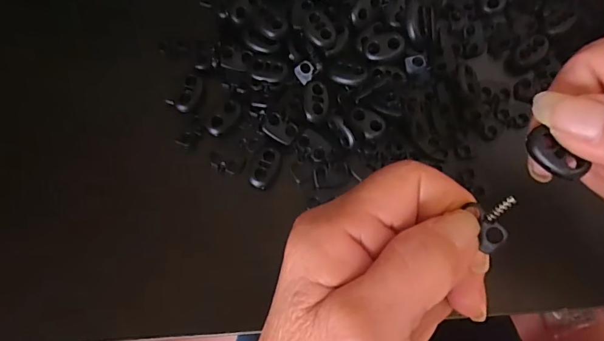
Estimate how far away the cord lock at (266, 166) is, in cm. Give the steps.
Opposite edges: (274, 148), (257, 188)
Real size ≈ 2.2 cm
Apparent size = √((274 - 257)² + (188 - 148)²) = 43 px
Focal length ≈ 440 px
Depth = focal length × real size / apparent size = 440 × 2.2 / 43 = 22.5 cm
